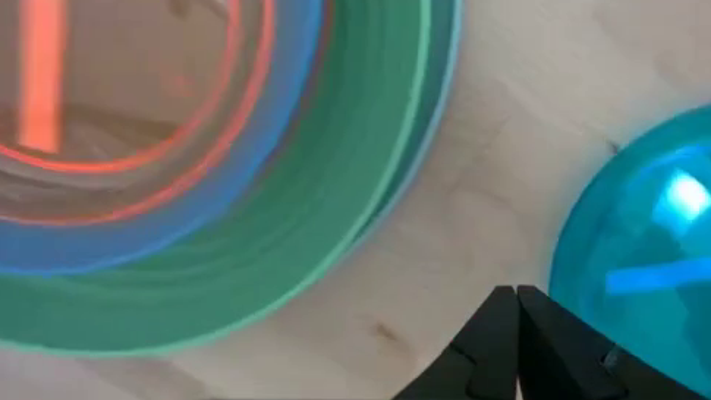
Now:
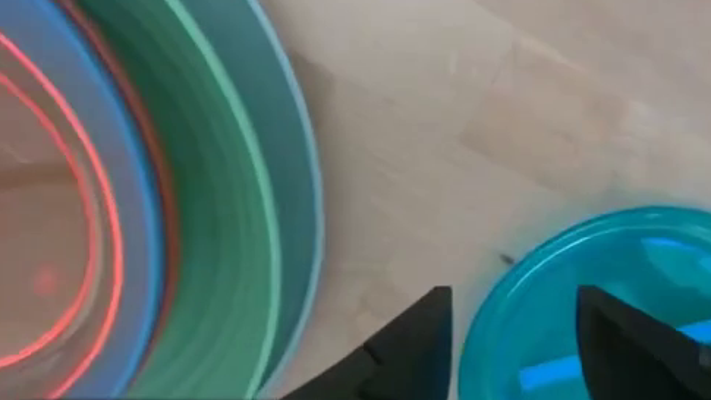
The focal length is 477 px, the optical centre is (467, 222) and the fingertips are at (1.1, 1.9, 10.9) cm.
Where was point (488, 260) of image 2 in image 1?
[595, 143]
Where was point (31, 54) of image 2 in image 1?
out of view
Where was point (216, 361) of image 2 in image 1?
[326, 190]
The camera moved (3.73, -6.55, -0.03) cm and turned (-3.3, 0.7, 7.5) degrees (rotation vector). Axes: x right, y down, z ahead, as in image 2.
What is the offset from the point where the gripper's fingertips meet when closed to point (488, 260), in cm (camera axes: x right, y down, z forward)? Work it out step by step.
In image 1: (595, 143)
Lens distortion: small
With the camera's turn undone = (595, 143) rotated by (3.3, -0.7, -7.5) degrees = (577, 99)
Disparity in y = 99 - 260 = -161 px
Pixels from centre = 99 - 222 = -123 px
Depth = (focal length * move down - pixels from centre * move ahead) / disparity = (477 * (-6.55) - (-123) * (-0.03)) / (-161) = (-3124.35 - 3.69) / (-161) = -3128.04 / (-161) = 19.4 cm
Right of the camera = (x - centre x) * depth / focal length = (488 - 467) * 19.4 / 477 = 0.9 cm
Down from the camera = (y - centre y) * depth / focal length = (260 - 222) * 19.4 / 477 = 1.5 cm
From the fingertips = (right, down, depth) - fingertips = (0.9, 1.5, 19.4) - (1.1, 1.9, 10.9) = (-0.2, -0.4, 8.5) cm
Would closing now pinch that exact spot? no
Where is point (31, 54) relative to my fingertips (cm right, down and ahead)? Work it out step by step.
In image 1: out of view, so can't triangulate
Depth by eye: about 13.4 cm
Right of the camera: about -12.4 cm
Down from the camera: about -4.8 cm
From the fingertips = (right, down, depth) - fingertips = (-12.4, -4.8, 13.4) - (1.1, 1.9, 10.9) = (-13.5, -6.7, 2.5) cm
Would closing now pinch that exact spot? no
